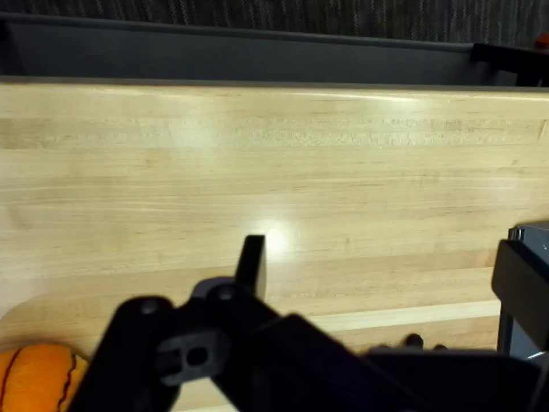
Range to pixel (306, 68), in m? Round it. The camera is separated from pixel (306, 68) by 0.95 metres.
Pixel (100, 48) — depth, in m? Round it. Pixel (100, 48) has a depth from the camera of 0.89 metres.
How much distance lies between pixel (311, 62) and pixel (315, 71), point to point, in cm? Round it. The distance from pixel (311, 62) to pixel (315, 71) is 2 centimetres.
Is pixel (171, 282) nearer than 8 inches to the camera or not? no
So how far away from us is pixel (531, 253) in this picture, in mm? From the viewpoint of this photo, pixel (531, 253) is 136 millimetres away.
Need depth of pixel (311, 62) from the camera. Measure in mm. In camera coordinates, pixel (311, 62) has a depth of 949 millimetres.
